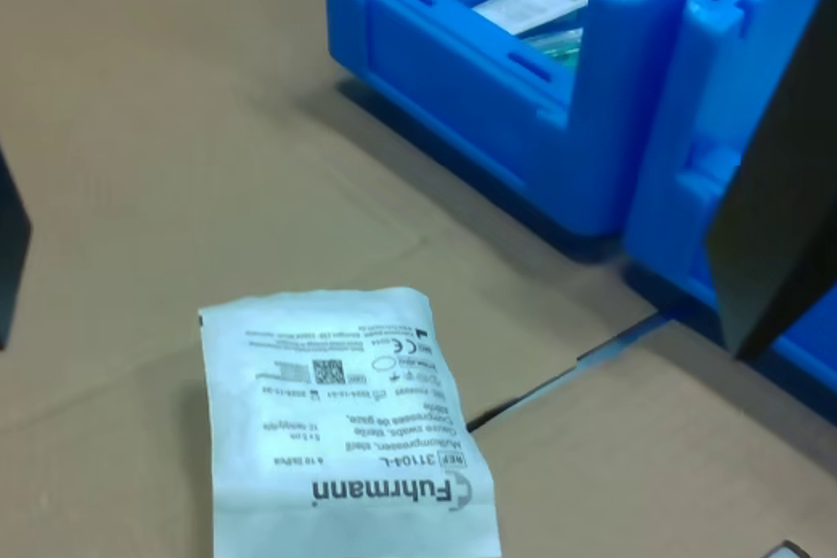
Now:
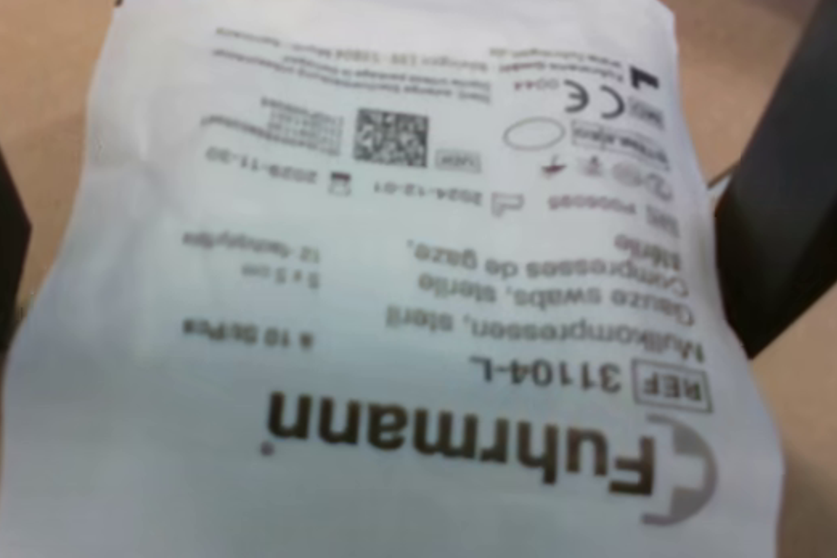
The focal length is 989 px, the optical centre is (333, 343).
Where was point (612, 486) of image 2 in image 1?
[437, 499]
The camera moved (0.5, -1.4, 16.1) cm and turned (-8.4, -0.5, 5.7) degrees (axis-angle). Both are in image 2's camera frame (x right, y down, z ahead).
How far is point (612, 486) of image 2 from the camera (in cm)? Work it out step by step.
Match in image 1: (437, 499)
Lens distortion: small
Without the rotation = (437, 499) rotated by (8.4, 0.5, -5.7) degrees = (452, 342)
Disparity in x = 452 - 612 = -160 px
Pixels from centre = 452 - 333 = 119 px
Depth = (focal length * move right - pixels from centre * move ahead) / disparity = (989 * 0.5 - 119 * 16.1) / (-160) = (494.5 - 1915.9) / (-160) = -1421.4 / (-160) = 8.9 cm
